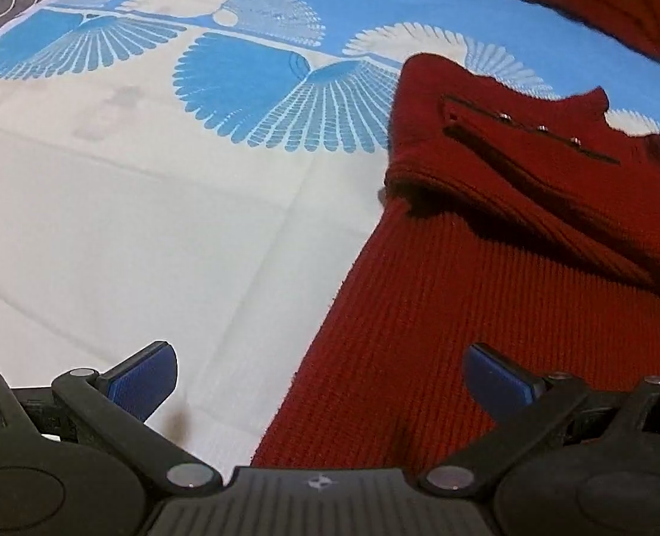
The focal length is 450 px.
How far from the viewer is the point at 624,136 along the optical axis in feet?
1.295

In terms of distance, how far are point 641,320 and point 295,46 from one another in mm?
415

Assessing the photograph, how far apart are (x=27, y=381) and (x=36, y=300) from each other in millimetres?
55

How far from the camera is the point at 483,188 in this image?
0.281 m

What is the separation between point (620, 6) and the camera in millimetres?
573

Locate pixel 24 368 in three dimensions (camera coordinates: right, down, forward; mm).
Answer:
(-180, 62, 213)

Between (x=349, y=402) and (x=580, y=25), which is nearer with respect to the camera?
(x=349, y=402)

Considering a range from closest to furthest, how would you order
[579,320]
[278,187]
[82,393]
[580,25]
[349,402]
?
1. [82,393]
2. [349,402]
3. [579,320]
4. [278,187]
5. [580,25]

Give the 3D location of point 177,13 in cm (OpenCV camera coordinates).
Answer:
(-18.6, -30.7, 45.3)

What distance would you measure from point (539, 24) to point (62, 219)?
71.9 cm

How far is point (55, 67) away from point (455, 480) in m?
0.505

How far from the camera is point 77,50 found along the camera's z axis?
1.290 ft

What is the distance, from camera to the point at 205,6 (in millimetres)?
468

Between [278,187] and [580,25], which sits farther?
[580,25]

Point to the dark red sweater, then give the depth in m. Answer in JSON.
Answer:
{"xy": [544, 271], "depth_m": 0.284}

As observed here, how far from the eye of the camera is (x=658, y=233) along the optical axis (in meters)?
0.276

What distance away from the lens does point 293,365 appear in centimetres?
24.2

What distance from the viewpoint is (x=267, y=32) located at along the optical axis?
1.448 ft
